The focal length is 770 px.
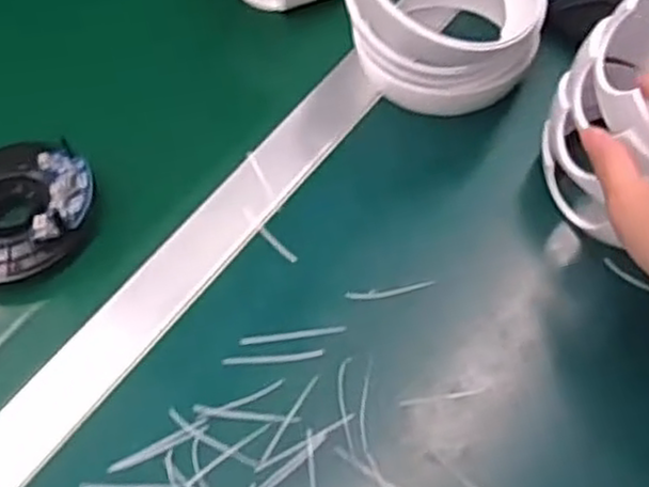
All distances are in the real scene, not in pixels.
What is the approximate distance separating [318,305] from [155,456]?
119mm

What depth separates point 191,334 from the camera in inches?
16.73

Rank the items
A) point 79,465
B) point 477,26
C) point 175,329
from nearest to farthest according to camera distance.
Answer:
point 79,465 → point 175,329 → point 477,26

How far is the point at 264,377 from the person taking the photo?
1.337ft

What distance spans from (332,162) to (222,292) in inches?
4.43

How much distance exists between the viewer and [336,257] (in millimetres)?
449

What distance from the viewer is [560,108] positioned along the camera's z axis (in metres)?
0.42

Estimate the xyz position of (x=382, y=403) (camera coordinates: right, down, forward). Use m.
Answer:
(0.029, 0.082, 0.394)

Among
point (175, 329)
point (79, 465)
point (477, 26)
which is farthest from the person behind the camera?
point (477, 26)

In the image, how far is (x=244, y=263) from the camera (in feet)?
1.47

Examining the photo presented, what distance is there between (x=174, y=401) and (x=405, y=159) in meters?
0.21

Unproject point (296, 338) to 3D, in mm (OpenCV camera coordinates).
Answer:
(-16, 52, 420)

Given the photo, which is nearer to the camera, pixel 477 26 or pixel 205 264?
pixel 205 264

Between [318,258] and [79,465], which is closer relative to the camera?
[79,465]

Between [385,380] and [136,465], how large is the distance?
0.440 ft

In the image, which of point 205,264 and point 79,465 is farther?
point 205,264

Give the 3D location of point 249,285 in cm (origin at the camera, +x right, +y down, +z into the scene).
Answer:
(-4.3, 2.4, 44.0)

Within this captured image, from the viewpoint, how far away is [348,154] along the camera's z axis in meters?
0.49

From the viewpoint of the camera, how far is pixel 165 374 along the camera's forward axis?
412 millimetres

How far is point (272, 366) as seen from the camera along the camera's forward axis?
0.41 m

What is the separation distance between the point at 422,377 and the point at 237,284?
0.383 ft

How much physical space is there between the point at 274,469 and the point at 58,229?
0.19 meters

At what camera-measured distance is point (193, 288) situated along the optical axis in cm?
43.7
